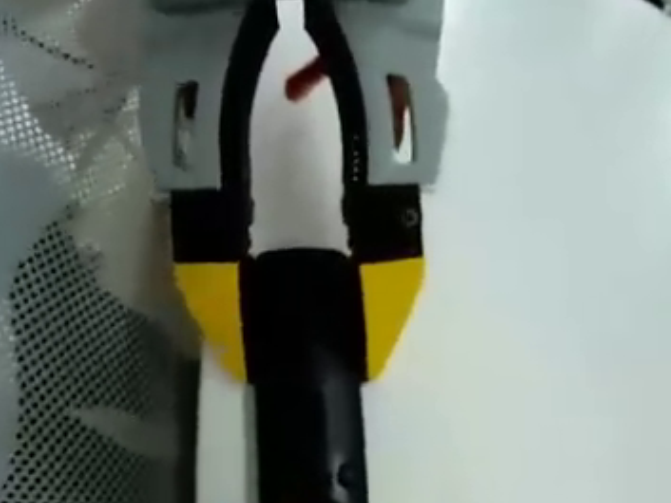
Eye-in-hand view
Please report the distance between the lens and pixel (234, 462). A rough figure will do.
Answer:
Approximately 13 centimeters
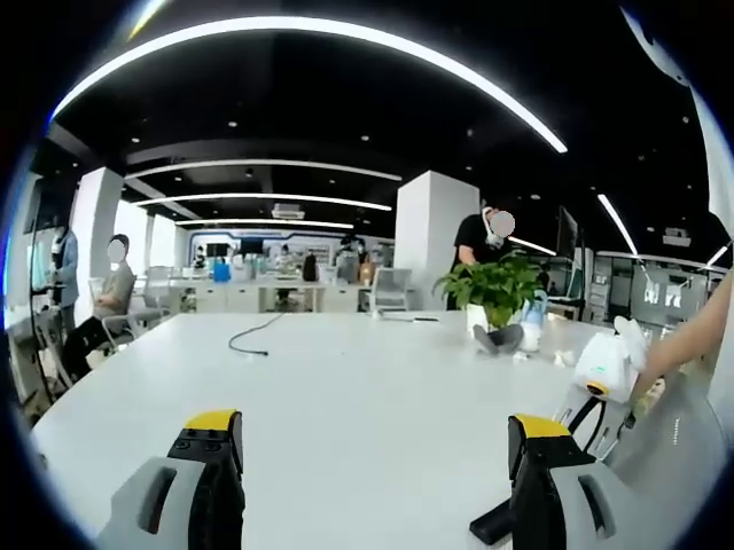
Please report the distance between the lens and pixel (271, 283). A rough figure will do.
Answer:
Approximately 272 centimeters
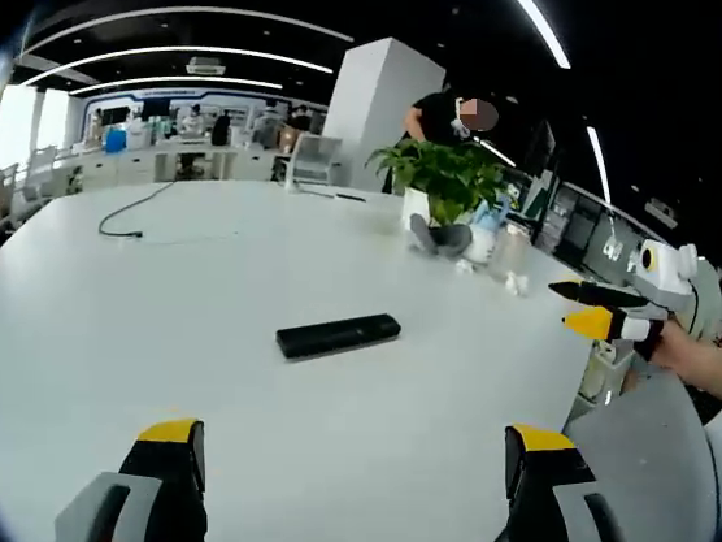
Please report the distance between the lens and pixel (504, 391). A rough figure will do.
Answer:
Approximately 28 centimeters
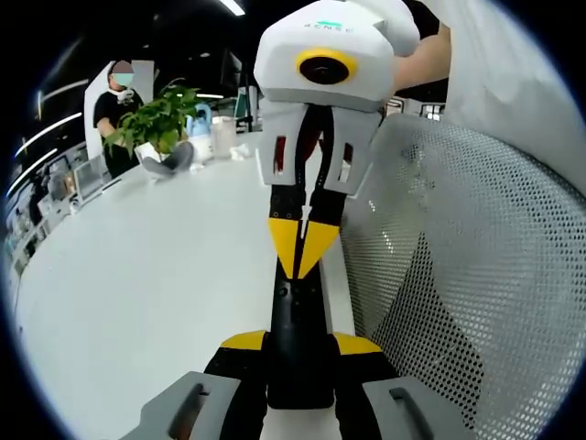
Please report the distance between the lens and pixel (232, 206). A rough figure will do.
Answer:
Approximately 29 centimeters
